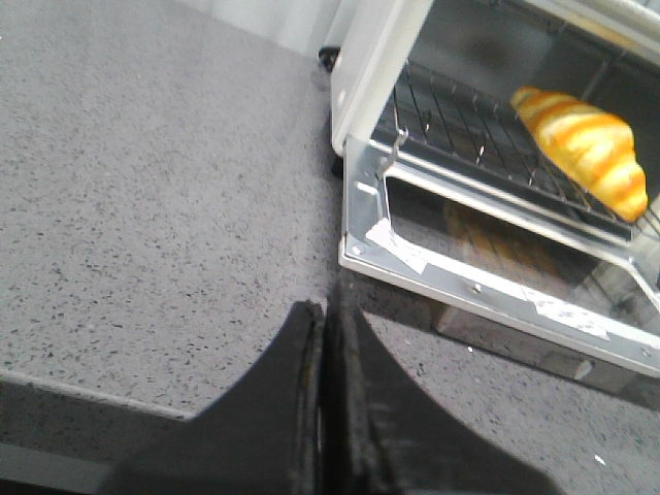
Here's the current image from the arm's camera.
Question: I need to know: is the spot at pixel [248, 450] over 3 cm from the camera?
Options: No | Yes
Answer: Yes

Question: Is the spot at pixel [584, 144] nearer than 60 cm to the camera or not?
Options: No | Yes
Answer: Yes

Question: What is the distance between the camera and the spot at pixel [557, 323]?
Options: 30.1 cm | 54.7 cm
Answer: 30.1 cm

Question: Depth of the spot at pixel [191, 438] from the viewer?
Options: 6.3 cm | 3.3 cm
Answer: 6.3 cm

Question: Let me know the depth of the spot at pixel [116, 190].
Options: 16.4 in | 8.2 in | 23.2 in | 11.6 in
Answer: 11.6 in

